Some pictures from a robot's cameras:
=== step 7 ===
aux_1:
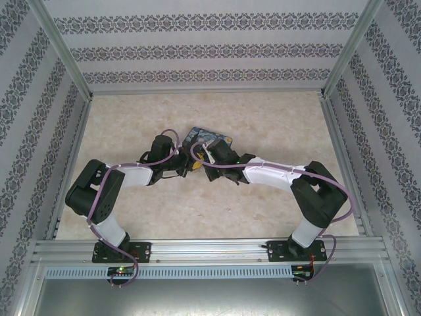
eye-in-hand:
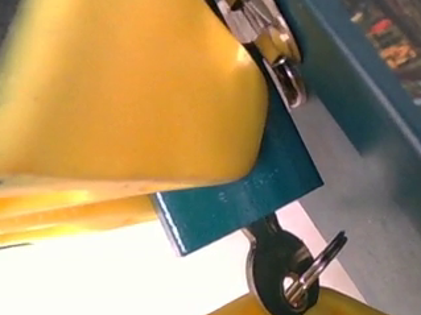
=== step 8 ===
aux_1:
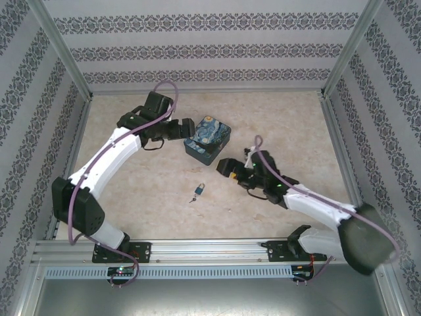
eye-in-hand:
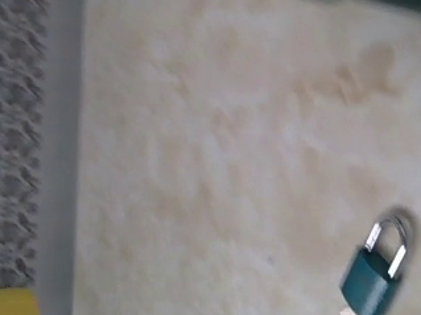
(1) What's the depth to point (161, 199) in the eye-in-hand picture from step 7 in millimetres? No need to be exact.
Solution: 72 mm
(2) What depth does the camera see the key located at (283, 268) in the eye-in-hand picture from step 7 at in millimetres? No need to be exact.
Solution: 76 mm
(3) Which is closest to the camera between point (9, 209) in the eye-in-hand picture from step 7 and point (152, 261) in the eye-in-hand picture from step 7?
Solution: Point (9, 209) in the eye-in-hand picture from step 7
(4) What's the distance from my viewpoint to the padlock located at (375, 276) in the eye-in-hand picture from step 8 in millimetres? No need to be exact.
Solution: 219 mm
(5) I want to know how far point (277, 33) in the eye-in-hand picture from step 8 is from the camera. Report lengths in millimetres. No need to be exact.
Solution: 304 mm
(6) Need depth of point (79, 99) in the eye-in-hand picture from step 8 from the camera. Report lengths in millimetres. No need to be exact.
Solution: 700 mm
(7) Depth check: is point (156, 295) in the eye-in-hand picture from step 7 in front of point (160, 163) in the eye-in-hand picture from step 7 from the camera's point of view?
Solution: No
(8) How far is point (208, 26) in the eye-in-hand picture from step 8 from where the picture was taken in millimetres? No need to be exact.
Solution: 383 mm
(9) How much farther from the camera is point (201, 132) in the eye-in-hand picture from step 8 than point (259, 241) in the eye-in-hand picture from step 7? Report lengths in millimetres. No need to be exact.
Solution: 316 mm
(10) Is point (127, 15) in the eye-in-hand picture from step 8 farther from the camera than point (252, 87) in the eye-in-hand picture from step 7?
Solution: Yes
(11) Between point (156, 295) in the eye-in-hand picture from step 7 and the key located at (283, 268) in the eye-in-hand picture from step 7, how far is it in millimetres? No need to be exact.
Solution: 96 mm
